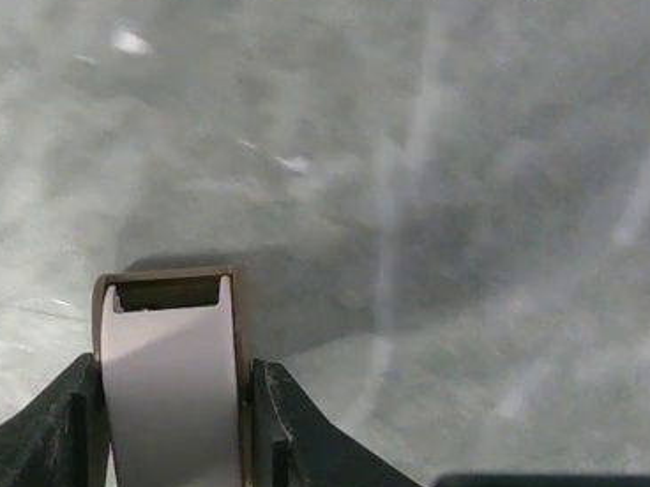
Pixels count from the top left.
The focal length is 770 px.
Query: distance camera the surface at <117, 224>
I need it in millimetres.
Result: 143mm
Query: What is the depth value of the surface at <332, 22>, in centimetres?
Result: 13.2cm
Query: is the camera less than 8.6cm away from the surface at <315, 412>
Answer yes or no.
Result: No
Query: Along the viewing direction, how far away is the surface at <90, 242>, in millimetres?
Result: 144mm
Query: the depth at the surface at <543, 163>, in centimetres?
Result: 14.7cm
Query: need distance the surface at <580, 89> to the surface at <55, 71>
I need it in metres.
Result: 0.091m
